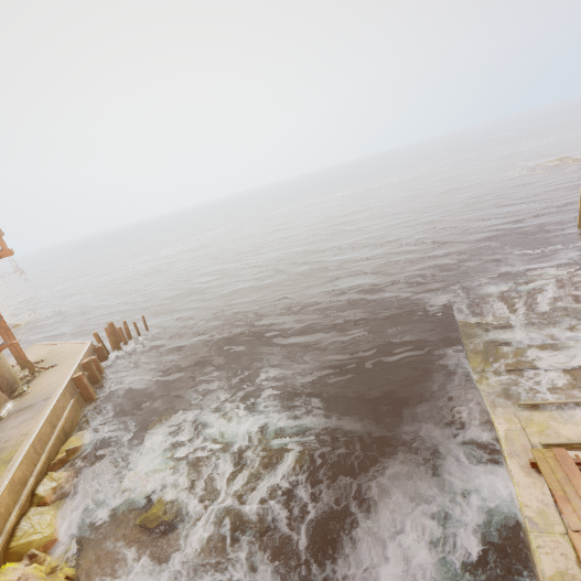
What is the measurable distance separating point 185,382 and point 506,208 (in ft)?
105

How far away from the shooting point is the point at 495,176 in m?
52.4

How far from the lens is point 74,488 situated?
11.3m

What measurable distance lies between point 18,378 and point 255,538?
15039mm

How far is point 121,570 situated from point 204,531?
1.93 meters

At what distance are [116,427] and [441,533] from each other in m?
13.7

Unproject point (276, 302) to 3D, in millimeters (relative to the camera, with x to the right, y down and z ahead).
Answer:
(-1023, 938, 25515)

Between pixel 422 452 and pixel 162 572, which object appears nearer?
pixel 162 572

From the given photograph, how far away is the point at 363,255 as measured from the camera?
102ft

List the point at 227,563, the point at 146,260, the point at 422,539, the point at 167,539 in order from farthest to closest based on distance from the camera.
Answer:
the point at 146,260
the point at 167,539
the point at 227,563
the point at 422,539

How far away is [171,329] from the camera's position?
86.4ft

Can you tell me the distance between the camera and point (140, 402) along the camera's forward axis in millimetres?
16951

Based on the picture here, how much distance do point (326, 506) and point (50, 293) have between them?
7044cm

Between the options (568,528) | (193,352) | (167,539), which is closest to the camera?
(568,528)

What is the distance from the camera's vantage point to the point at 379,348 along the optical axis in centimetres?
1560

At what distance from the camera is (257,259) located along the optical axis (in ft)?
139

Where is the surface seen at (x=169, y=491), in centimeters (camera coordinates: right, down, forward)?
(-353, 586, 1012)

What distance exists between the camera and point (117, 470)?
41.6 feet

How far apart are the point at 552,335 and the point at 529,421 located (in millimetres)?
4806

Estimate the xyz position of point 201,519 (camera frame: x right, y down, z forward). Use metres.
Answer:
(-2.31, 5.96, 8.97)

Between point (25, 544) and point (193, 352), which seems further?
point (193, 352)

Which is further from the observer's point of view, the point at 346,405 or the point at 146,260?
the point at 146,260

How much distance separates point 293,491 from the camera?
29.9 feet
